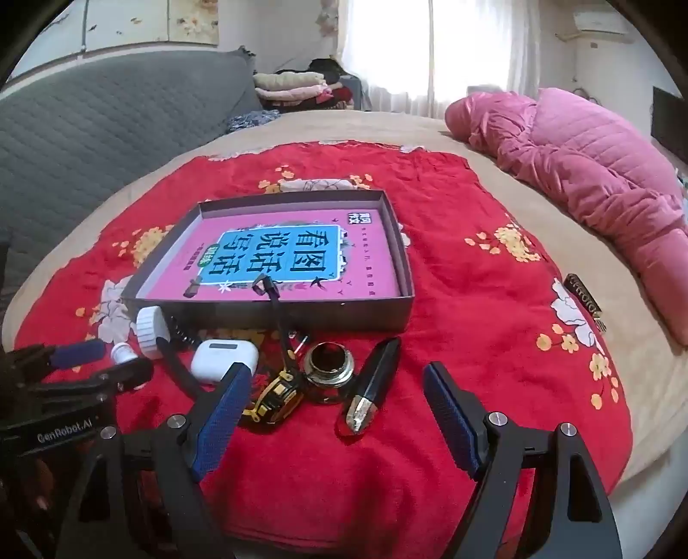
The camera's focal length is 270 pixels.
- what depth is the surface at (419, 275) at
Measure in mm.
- around 275 mm
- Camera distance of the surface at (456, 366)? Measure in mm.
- around 193 mm
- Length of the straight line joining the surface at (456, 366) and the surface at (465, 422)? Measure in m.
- around 0.133 m
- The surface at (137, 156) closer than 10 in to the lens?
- no
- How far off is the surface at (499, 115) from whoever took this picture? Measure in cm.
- around 62.7 cm
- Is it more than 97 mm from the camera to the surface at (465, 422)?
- no
